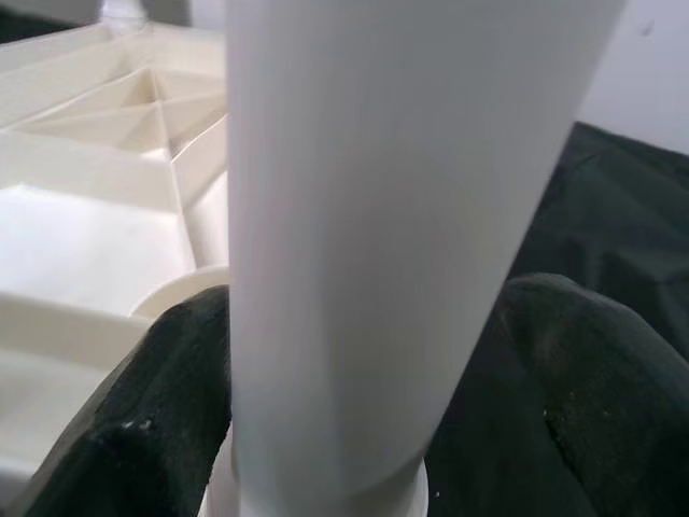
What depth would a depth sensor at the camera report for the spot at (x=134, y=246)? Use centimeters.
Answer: 21.7 centimeters
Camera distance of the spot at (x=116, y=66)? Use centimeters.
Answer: 40.7 centimeters
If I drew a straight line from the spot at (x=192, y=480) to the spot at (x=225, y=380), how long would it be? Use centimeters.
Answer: 1.4 centimeters
